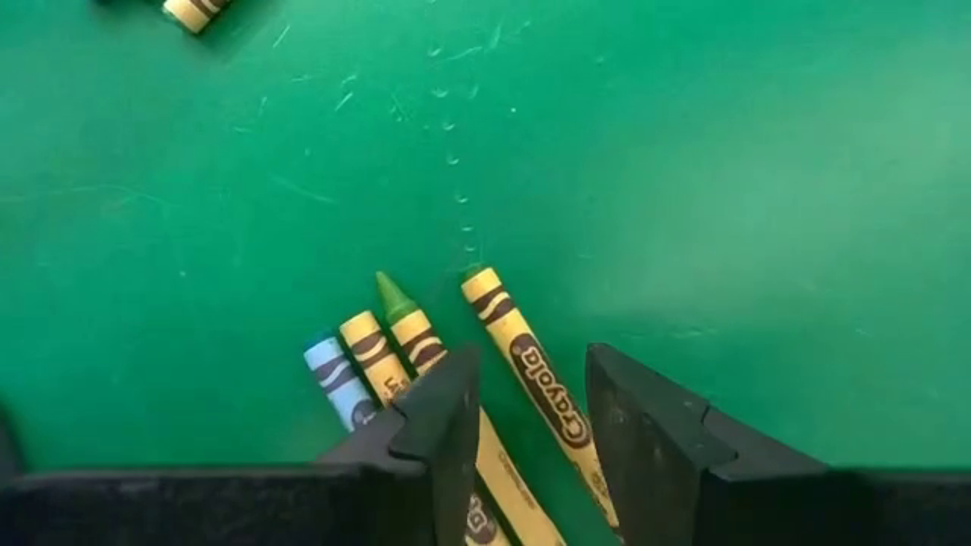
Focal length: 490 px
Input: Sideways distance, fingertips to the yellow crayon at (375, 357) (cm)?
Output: 3.7cm to the left
